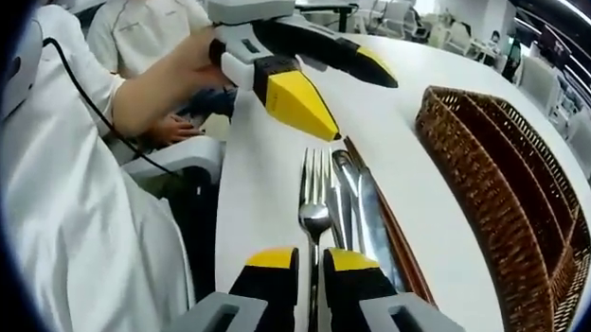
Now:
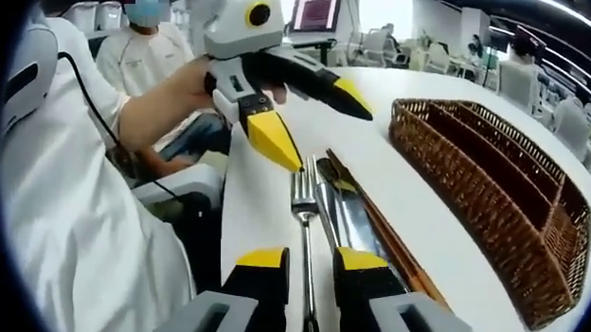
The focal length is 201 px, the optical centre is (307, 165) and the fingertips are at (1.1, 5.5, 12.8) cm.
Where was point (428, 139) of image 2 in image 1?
[464, 144]
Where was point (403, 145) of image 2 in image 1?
[432, 141]
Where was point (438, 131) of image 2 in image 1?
[473, 133]
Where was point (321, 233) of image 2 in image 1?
[329, 237]
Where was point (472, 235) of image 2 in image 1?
[488, 264]
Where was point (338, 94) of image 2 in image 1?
[361, 61]
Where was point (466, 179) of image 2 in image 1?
[493, 197]
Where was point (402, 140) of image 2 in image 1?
[430, 136]
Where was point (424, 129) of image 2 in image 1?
[460, 130]
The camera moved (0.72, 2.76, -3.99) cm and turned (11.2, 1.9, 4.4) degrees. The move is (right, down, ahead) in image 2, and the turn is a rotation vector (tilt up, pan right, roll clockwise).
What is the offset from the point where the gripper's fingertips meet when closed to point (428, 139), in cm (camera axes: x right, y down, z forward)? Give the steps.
In image 1: (464, 144)
Lens distortion: too large to triangulate
Depth ~ 19.5 cm
Right of the camera ~ 13.6 cm
Down from the camera ~ -2.9 cm
From the fingertips = (right, down, depth) - fingertips = (13.6, -2.9, 19.5) - (1.1, 5.5, 12.8) = (12.5, -8.4, 6.7) cm
Would the fingertips close on that exact spot? no
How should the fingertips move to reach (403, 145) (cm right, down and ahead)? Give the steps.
In image 1: (432, 141)
Lens distortion: too large to triangulate
Depth ~ 24.2 cm
Right of the camera ~ 12.7 cm
Down from the camera ~ -2.7 cm
From the fingertips = (right, down, depth) - fingertips = (12.7, -2.7, 24.2) - (1.1, 5.5, 12.8) = (11.6, -8.2, 11.4) cm
Would the fingertips close on that exact spot? no
